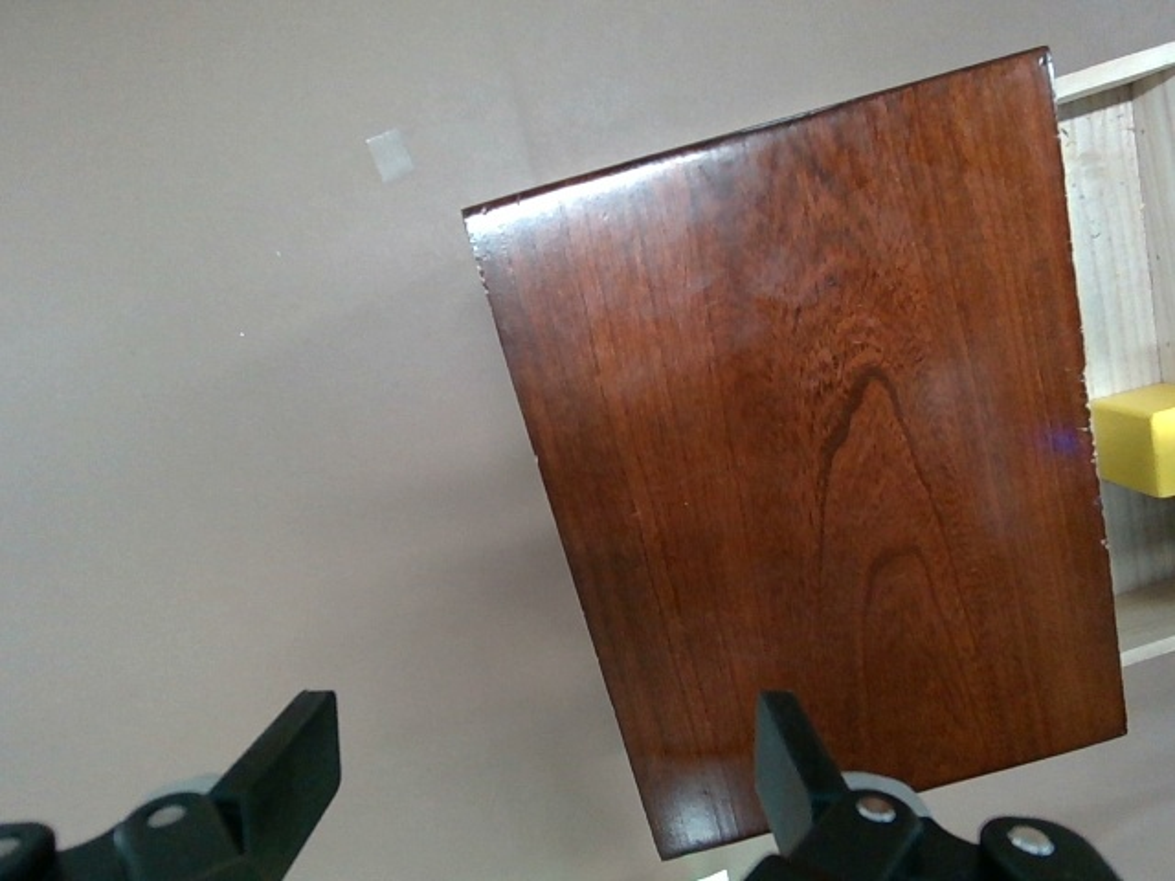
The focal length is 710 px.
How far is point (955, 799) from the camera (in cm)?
61.5
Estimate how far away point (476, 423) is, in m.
0.530
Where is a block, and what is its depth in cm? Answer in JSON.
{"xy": [1139, 443], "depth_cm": 39.3}
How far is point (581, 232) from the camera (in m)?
0.303
